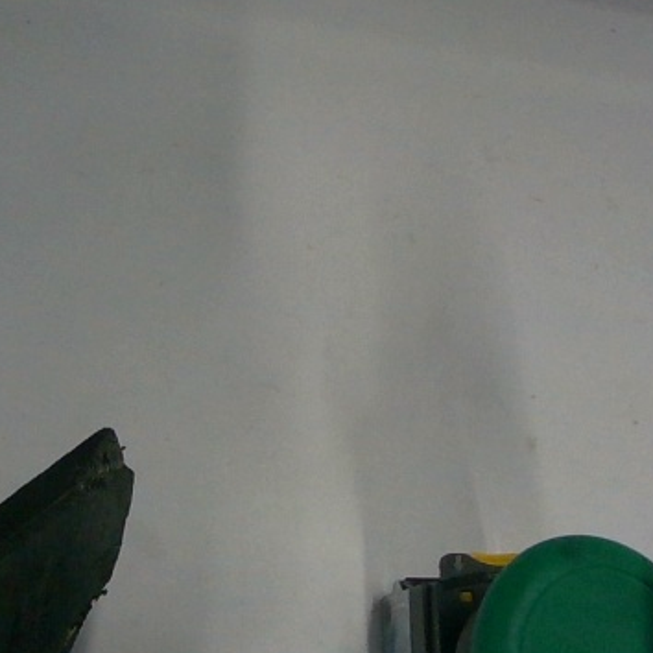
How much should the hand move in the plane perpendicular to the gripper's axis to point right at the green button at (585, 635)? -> right: 2.0 cm, down: 1.9 cm
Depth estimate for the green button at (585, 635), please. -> approximately 9.8 cm
